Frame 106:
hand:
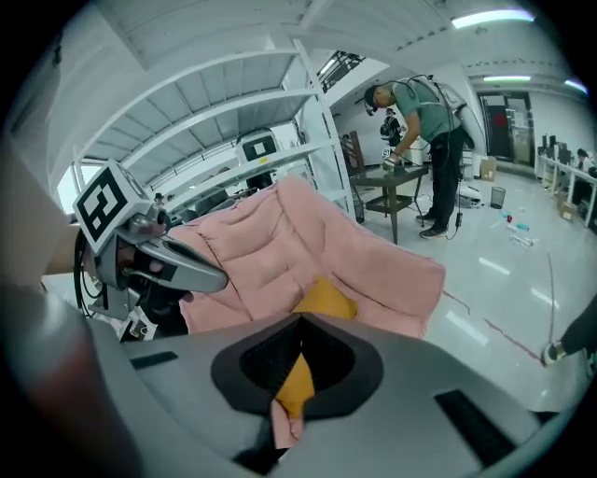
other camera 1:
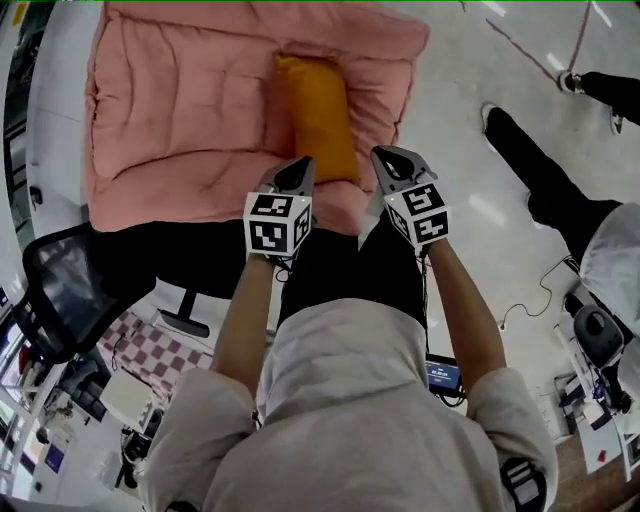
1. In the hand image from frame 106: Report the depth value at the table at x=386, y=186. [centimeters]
97.8 centimetres
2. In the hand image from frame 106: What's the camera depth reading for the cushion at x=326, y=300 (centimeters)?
38.1 centimetres
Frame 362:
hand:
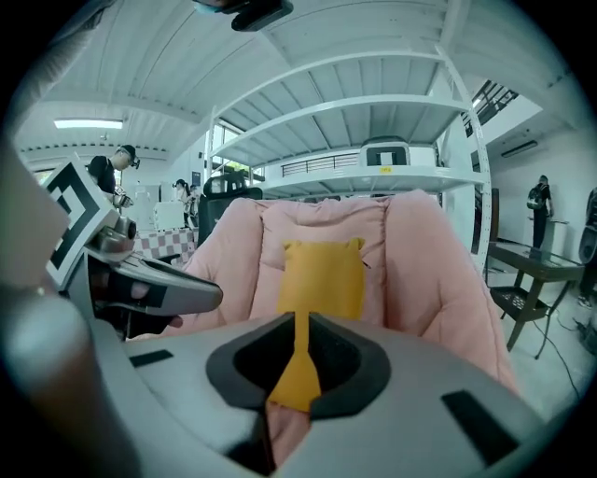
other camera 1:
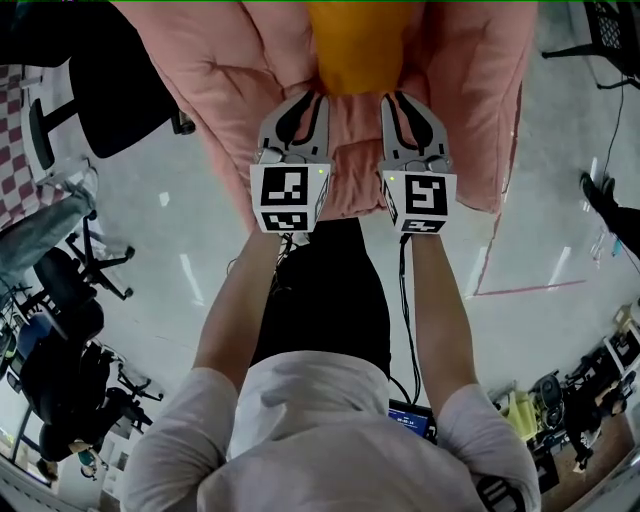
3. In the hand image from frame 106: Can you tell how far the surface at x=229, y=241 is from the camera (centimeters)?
53.5 centimetres
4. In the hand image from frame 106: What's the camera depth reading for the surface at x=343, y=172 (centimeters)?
108.3 centimetres
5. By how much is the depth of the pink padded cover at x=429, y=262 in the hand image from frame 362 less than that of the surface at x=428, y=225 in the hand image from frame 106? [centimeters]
110.8 centimetres
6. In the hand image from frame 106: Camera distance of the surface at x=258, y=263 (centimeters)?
57.2 centimetres
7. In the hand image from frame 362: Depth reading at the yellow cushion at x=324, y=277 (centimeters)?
23.3 centimetres
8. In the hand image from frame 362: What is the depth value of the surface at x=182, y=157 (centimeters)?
289.0 centimetres
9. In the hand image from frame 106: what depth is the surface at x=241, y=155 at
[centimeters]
92.9 centimetres
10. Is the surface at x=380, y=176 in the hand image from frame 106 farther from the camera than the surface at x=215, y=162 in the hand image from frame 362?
no
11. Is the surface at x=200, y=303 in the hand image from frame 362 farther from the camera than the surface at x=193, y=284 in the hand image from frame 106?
no
